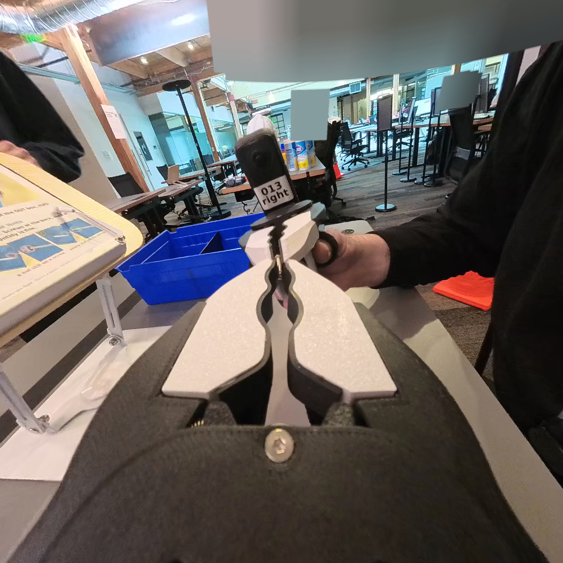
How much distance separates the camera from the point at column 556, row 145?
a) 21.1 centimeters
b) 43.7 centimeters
a) 21.1 centimeters
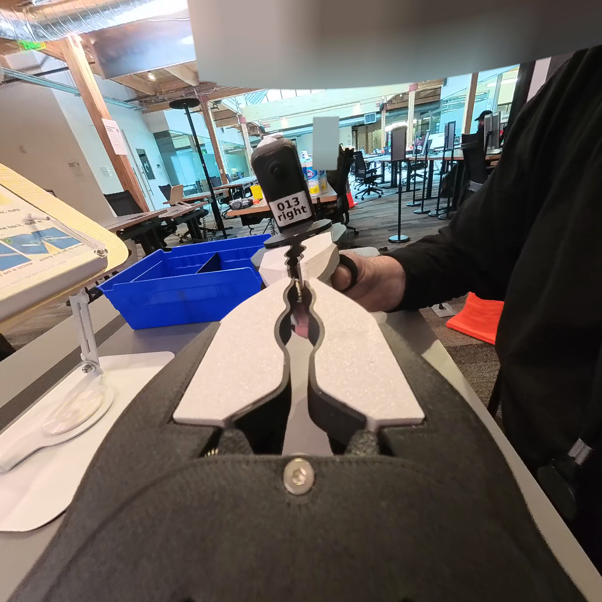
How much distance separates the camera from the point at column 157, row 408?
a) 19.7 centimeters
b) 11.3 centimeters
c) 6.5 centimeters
c) 6.5 centimeters
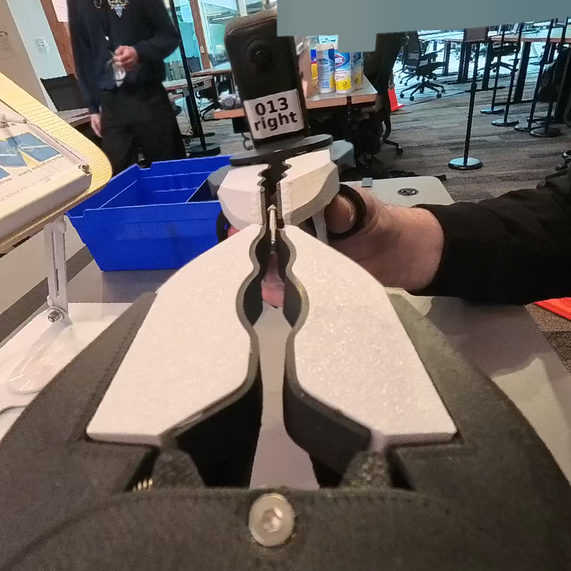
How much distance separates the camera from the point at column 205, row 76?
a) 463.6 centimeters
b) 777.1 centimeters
a) 463.6 centimeters
